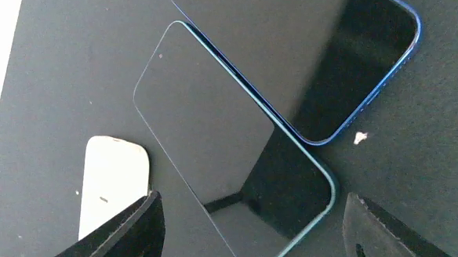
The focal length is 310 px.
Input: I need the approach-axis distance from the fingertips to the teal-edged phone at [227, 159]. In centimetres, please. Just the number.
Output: 7.0
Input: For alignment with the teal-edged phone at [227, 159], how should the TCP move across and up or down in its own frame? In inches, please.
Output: 0.6 to the left, 1.2 down
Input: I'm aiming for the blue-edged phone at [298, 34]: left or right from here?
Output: right
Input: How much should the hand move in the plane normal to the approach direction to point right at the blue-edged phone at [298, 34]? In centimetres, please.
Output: 2.0 to the right, 3.9 up
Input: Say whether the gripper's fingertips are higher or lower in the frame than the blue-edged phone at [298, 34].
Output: lower
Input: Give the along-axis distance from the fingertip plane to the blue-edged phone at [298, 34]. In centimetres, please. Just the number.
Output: 7.5
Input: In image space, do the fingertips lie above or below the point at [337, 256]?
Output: above
